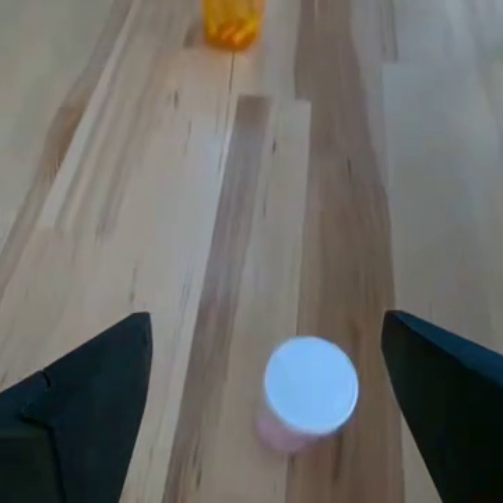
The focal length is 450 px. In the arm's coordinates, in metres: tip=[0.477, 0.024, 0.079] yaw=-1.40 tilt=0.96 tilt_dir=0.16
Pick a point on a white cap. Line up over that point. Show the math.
White cap: at (310, 383)
Spot straight below the gripper: (264, 361)
Offset right in the picture ≈ 0.012 m
Offset up in the picture ≈ -0.006 m
Picture right, in the arm's axes = (cos(yaw), sin(yaw)) = (cos(-1.40), sin(-1.40)) = (0.170, -0.985)
Picture up, in the arm's axes = (-sin(yaw), cos(yaw)) = (0.985, 0.170)
Move = offset right × picture right + offset up × picture up = 0.012 × (0.170, -0.985) + (-0.006) × (0.985, 0.170) = (-0.004, -0.013) m
Target = tip + move = (0.477, 0.024) + (-0.004, -0.013) = (0.473, 0.011) m
Length of the move = √((-0.004)² + (-0.013)²) = 0.014 m
Lined up to begin with (within 0.02 m)? 0.014 < 0.02, so yes
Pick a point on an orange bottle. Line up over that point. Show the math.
Orange bottle: at (227, 32)
Spot straight below the gripper: (264, 361)
Offset right in the picture ≈ -0.012 m
Offset up in the picture ≈ 0.232 m
Picture right, in the arm's axes = (cos(yaw), sin(yaw)) = (cos(-1.40), sin(-1.40)) = (0.170, -0.985)
Picture up, in the arm's axes = (-sin(yaw), cos(yaw)) = (0.985, 0.170)
Move = offset right × picture right + offset up × picture up = -0.012 × (0.170, -0.985) + 0.232 × (0.985, 0.170) = (0.226, 0.051) m
Target = tip + move = (0.477, 0.024) + (0.226, 0.051) = (0.703, 0.075) m
Length of the move = √(0.226² + 0.051²) = 0.232 m
Lined up to begin with (within 0.02 m)? 0.232 ≥ 0.02, so no
